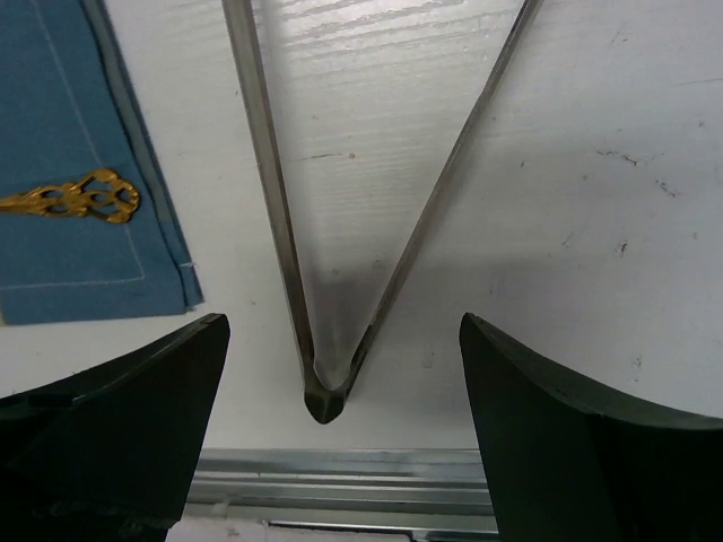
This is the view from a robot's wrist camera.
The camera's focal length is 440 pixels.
Say whether point (445, 379) sits closer to the lens than point (551, 208) does. Reply YES or NO.
NO
Say whether point (267, 224) sits closer to the lens than point (358, 34) does. Reply YES or NO.
NO
Estimate the camera's range to point (263, 163). Round it. Tell me briefly.
I'd estimate 18 cm.
